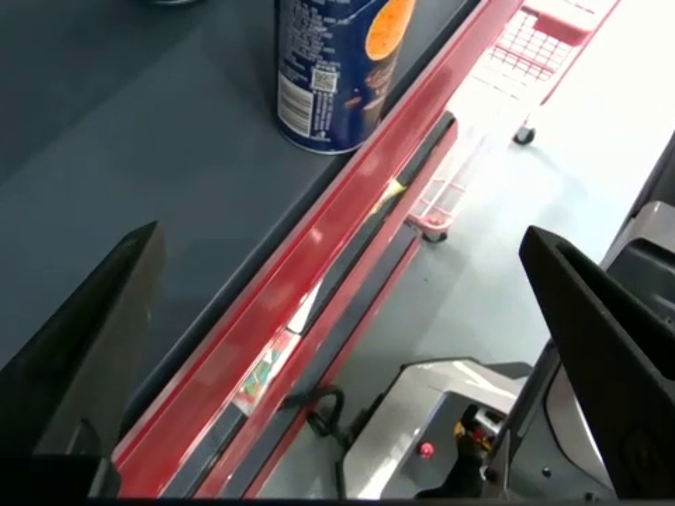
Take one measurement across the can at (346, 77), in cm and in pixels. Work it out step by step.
Physical size ≈ 6.0 cm
Opposite edges: (277, 77), (391, 77)
Apparent size = 391 - 277 = 114 px
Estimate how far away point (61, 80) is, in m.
0.289
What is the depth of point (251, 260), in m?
0.241
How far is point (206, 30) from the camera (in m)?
0.315
